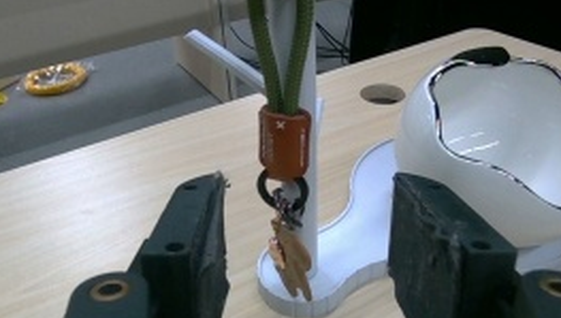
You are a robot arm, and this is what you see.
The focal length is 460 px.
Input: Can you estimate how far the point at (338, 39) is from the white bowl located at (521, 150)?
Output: about 1.765 m
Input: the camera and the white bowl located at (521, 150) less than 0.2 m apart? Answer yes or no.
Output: no
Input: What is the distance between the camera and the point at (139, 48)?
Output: about 2.486 m
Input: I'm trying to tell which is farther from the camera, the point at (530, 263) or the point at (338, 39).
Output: the point at (338, 39)
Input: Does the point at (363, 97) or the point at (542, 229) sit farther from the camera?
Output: the point at (363, 97)
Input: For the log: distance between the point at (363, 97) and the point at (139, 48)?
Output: about 2.205 m
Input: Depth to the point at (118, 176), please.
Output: about 0.414 m
